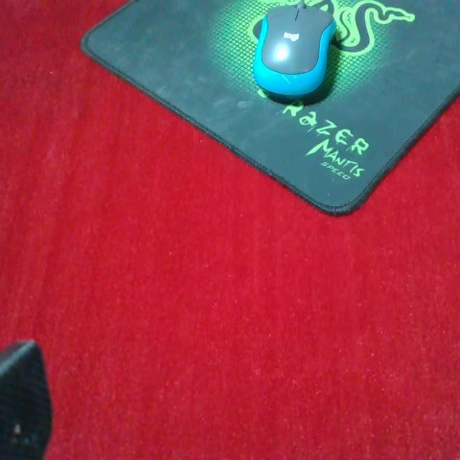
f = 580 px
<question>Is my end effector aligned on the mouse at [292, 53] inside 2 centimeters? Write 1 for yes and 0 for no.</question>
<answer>0</answer>
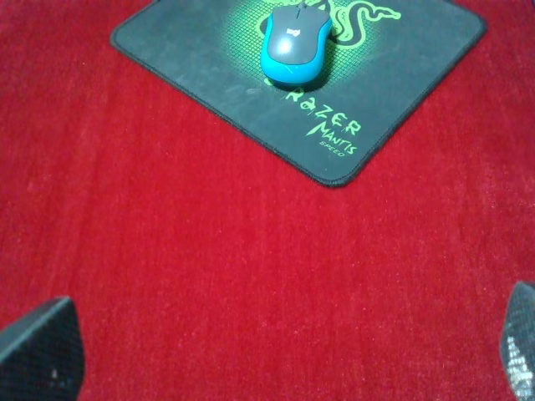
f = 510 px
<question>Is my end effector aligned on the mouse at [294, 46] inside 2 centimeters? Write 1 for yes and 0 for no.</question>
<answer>0</answer>
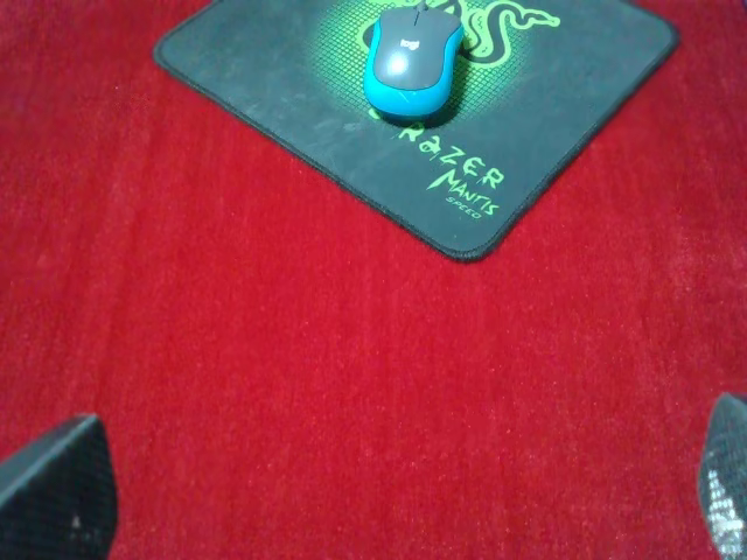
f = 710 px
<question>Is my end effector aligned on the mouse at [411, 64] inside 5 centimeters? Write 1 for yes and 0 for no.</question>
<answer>1</answer>
